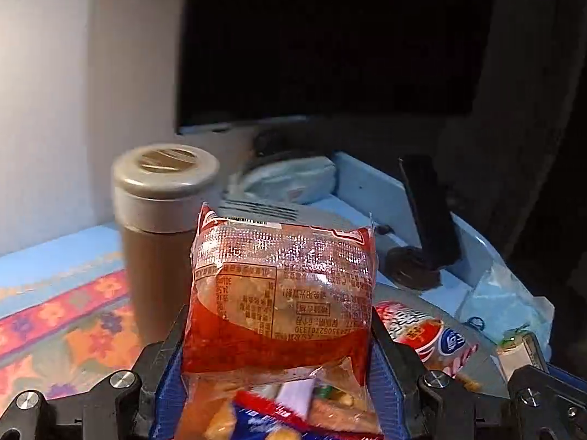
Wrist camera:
From the image, the width of the orange-red snack packet is estimated at 0.054 meters.
